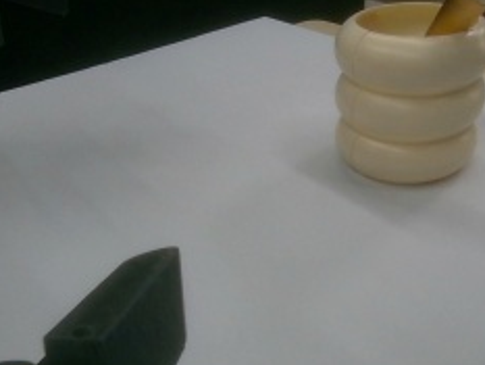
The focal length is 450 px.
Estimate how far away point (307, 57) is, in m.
0.53
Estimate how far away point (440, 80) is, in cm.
27.1
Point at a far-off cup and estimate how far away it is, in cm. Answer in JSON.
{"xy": [409, 90], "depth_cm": 27.5}
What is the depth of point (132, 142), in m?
0.39
